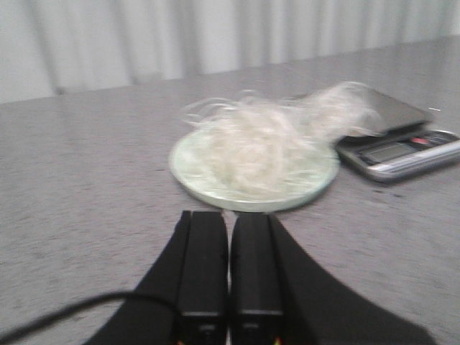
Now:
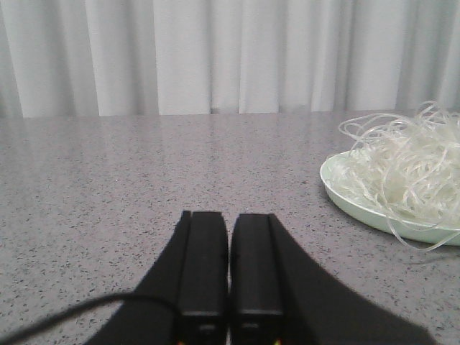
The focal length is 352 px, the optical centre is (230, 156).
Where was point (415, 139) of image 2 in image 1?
[240, 128]
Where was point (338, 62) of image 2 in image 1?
[181, 26]
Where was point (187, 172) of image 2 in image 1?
[37, 181]
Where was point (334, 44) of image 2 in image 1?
[174, 9]
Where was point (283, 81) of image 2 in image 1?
[130, 50]
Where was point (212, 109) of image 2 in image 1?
[58, 88]
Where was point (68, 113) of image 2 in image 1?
out of view
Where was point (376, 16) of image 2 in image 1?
out of view
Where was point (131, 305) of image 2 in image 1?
on the gripper
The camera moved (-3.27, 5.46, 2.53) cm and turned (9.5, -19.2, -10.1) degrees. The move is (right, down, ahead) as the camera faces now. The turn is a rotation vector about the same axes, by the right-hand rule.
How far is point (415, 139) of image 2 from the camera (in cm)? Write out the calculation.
Match in image 1: (240, 128)
Lens distortion: small
Corrected for the turn = (240, 128) rotated by (-9.5, 19.2, 10.1) degrees = (363, 200)
Parallax in y = 200 - 139 = 61 px
Pixels from centre = 200 - 156 = 44 px
Depth = (focal length * move down - pixels from centre * move ahead) / parallax = (352 * 5.46 - 44 * 2.53) / 61 = (1921.92 - 111.32) / 61 = 1810.6 / 61 = 29.7 cm
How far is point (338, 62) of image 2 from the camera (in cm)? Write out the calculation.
Match in image 1: (181, 26)
Lens distortion: small
Corrected for the turn = (181, 26) rotated by (-9.5, 19.2, 10.1) degrees = (317, 91)
Parallax in y = 91 - 62 = 29 px
Pixels from centre = 91 - 156 = -65 px
Depth = (focal length * move down - pixels from centre * move ahead) / parallax = (352 * 5.46 - (-65) * 2.53) / 29 = (1921.92 - (-164.45)) / 29 = 2086.37 / 29 = 71.9 cm
